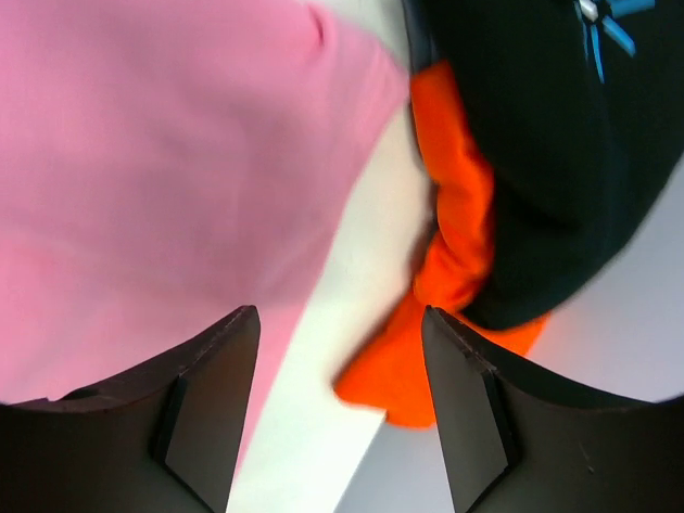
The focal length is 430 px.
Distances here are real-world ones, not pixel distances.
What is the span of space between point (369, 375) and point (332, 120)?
187mm

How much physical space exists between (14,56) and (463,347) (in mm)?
145

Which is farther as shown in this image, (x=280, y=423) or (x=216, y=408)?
(x=280, y=423)

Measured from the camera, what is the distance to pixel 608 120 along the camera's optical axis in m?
0.186

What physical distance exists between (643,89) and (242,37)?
18.0 cm

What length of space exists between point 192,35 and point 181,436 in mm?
129

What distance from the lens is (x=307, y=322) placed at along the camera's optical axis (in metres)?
0.256

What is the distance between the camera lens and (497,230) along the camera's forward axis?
230 mm

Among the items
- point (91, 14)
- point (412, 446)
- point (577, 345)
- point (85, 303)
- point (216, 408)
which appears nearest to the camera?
point (216, 408)

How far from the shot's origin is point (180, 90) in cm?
15.1

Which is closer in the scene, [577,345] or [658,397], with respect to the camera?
[658,397]

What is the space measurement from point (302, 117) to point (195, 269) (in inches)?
3.20

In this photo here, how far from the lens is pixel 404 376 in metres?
0.296

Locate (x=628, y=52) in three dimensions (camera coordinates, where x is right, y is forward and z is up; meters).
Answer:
(0.127, 0.189, 0.091)

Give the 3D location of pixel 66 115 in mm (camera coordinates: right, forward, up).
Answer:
(-87, 133, 45)

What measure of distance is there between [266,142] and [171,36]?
0.047 metres

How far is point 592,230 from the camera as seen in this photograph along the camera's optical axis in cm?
19.4

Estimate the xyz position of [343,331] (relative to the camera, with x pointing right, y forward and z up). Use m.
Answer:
(0.001, 0.282, -0.049)

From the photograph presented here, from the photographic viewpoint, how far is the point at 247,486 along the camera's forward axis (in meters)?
0.294

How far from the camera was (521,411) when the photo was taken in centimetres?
6.6

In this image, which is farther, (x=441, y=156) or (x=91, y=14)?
(x=441, y=156)

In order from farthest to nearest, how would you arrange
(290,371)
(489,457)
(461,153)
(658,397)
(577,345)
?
(577,345)
(658,397)
(290,371)
(461,153)
(489,457)

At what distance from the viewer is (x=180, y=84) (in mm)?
149
